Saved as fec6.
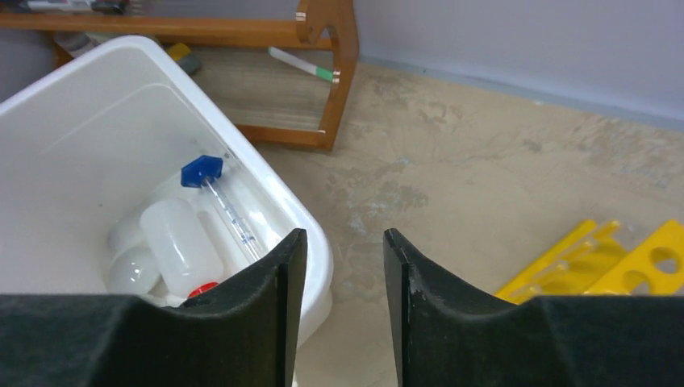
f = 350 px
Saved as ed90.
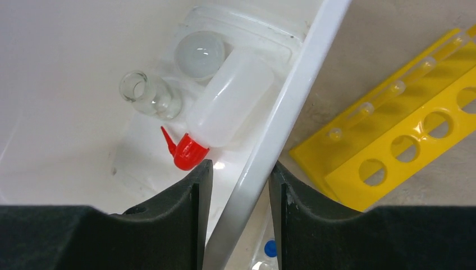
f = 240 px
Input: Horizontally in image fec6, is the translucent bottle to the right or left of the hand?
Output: left
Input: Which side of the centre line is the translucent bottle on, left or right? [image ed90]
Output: left
